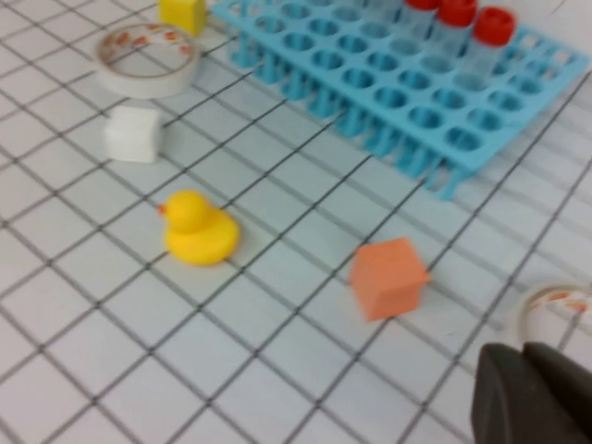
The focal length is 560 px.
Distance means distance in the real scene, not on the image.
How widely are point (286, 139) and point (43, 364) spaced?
0.825 ft

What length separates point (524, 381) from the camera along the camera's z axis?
0.095 meters

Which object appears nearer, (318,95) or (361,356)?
(361,356)

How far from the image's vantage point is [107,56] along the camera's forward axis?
512mm

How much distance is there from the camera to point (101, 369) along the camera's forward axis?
0.324 meters

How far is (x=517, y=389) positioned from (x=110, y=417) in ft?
0.867

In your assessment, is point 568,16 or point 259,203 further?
point 568,16

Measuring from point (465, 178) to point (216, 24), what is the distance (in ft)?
0.995

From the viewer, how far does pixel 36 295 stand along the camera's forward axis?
351 millimetres

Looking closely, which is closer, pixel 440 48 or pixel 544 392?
pixel 544 392

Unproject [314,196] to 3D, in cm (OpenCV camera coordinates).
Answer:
(2.0, -2.5, 42.9)

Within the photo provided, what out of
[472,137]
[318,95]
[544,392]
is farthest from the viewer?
[318,95]

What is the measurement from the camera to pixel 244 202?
16.45 inches

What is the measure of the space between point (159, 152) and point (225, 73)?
119 mm

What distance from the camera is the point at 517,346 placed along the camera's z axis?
339mm

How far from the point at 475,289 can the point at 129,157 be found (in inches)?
10.69

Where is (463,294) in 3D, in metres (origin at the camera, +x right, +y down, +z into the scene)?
(0.119, 0.045, 0.383)

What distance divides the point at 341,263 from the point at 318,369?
0.083m

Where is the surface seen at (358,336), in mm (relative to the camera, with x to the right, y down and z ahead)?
(44, 68, 354)

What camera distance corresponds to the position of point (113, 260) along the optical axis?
37.3cm

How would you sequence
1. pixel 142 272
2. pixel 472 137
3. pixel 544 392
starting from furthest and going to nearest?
pixel 472 137 → pixel 142 272 → pixel 544 392

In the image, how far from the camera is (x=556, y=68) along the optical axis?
48.6cm

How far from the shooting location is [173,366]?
329mm
